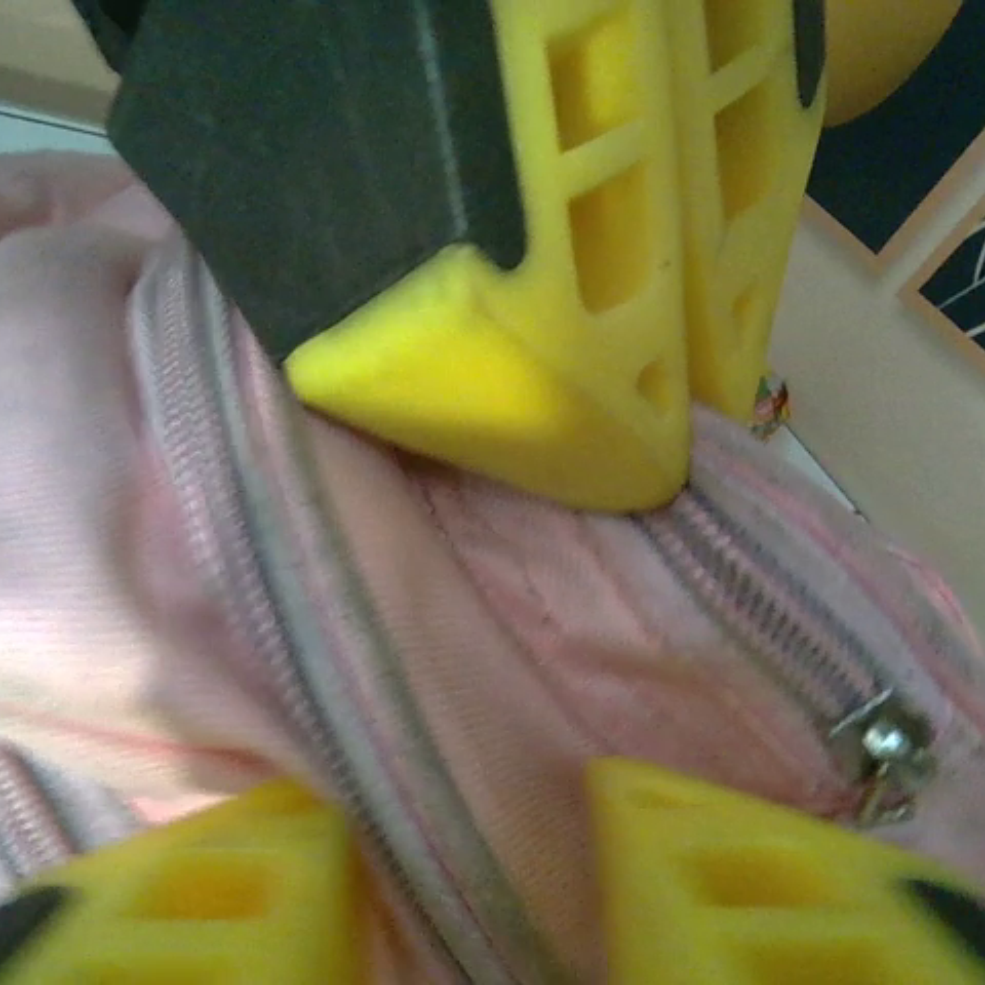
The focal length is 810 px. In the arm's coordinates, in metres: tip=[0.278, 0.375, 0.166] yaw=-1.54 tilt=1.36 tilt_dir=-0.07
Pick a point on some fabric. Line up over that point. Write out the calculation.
Fabric: at (479, 680)
Spot straight below the gripper: (477, 800)
Offset right in the picture ≈ -0.008 m
Offset up in the picture ≈ 0.002 m
Picture right, in the arm's axes = (cos(yaw), sin(yaw)) = (cos(-1.54), sin(-1.54)) = (0.031, -1.000)
Picture up, in the arm's axes = (-sin(yaw), cos(yaw)) = (1.000, 0.031)
Move = offset right × picture right + offset up × picture up = -0.008 × (0.031, -1.000) + 0.002 × (1.000, 0.031) = (0.002, 0.008) m
Goal = tip + move = (0.278, 0.375) + (0.002, 0.008) = (0.280, 0.383) m
Distance to move = √(0.002² + 0.008²) = 0.008 m
Lined up before the move (within 0.02 m)? 0.008 < 0.02, so yes
